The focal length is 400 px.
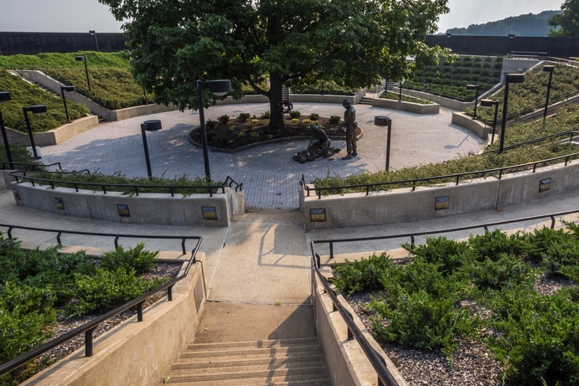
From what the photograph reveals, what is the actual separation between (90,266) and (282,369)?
351cm

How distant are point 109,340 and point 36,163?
47.8ft

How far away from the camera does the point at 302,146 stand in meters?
19.3

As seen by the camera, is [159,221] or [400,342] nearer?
[400,342]

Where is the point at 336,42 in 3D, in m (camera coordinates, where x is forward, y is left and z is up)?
(16.43, -1.97, 6.20)

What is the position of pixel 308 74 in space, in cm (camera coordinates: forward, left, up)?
(2101, -107, 616)

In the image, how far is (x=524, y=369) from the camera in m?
3.29

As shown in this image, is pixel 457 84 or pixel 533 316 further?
pixel 457 84

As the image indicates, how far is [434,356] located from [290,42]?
14.7 metres

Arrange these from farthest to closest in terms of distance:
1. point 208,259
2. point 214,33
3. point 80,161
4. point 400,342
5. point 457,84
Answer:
1. point 457,84
2. point 80,161
3. point 214,33
4. point 208,259
5. point 400,342

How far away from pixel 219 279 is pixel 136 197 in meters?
4.02

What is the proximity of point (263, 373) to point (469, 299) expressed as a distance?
3007 mm

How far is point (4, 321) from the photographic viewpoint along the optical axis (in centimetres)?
437

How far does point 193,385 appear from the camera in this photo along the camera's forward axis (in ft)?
18.1

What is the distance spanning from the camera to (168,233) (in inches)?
432

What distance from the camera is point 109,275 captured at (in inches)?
243

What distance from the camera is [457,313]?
14.1ft

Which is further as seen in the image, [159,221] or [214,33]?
[214,33]

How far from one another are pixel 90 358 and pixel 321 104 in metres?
28.5

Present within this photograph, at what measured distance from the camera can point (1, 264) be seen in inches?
279

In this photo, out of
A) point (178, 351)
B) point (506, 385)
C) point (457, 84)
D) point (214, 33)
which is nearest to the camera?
point (506, 385)

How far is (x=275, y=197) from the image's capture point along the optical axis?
13.6 m

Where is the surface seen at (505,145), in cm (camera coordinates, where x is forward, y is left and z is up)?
(1652, -939, 208)
